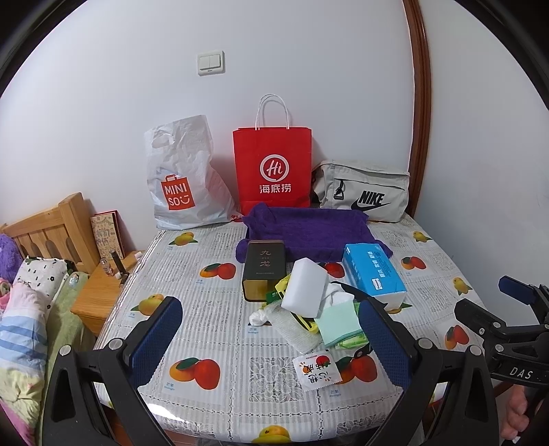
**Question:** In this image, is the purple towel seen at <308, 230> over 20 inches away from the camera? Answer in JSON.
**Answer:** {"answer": true}

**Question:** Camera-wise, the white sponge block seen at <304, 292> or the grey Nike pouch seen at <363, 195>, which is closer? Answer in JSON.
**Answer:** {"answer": "white sponge block"}

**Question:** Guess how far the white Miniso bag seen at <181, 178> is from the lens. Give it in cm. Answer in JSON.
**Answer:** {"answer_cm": 50}

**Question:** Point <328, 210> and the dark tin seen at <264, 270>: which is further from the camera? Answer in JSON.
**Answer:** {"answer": "point <328, 210>"}

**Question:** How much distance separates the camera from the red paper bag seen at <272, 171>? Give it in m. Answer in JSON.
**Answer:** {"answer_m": 0.60}

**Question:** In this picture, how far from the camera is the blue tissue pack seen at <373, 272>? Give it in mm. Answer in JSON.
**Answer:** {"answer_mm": 369}

